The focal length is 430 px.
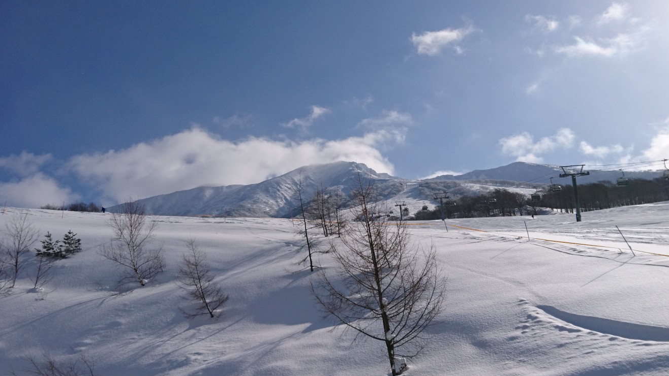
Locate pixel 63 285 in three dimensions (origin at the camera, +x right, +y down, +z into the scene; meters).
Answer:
(-19.01, 6.86, 29.08)

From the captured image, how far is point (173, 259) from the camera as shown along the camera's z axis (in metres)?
33.4

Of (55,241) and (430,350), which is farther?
(55,241)

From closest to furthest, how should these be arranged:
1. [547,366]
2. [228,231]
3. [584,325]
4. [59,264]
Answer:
[547,366] → [584,325] → [59,264] → [228,231]

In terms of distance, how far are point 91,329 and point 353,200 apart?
17.1 metres

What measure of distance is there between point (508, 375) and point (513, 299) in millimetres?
6661

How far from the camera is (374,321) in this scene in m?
18.5

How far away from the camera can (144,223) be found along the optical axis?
44.4m

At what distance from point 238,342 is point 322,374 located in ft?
21.8

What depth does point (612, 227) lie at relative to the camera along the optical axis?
43.3 metres

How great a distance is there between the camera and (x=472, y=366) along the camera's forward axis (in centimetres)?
1322

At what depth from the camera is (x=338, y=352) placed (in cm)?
1704

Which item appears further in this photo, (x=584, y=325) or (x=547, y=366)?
(x=584, y=325)

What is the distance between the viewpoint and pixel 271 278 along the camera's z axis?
89.5 feet

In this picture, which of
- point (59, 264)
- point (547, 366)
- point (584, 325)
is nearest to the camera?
point (547, 366)

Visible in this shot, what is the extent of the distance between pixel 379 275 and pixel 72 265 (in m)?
27.1

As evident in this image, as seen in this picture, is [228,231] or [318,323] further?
[228,231]

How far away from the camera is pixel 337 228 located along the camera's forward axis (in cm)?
3699

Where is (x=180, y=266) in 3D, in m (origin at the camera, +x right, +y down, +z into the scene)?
(-11.50, 5.89, 31.42)

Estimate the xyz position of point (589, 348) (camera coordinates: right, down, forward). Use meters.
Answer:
(6.65, 4.25, 11.69)

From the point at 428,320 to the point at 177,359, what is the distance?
1243 cm

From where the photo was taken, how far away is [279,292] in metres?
25.2

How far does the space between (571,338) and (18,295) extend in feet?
101
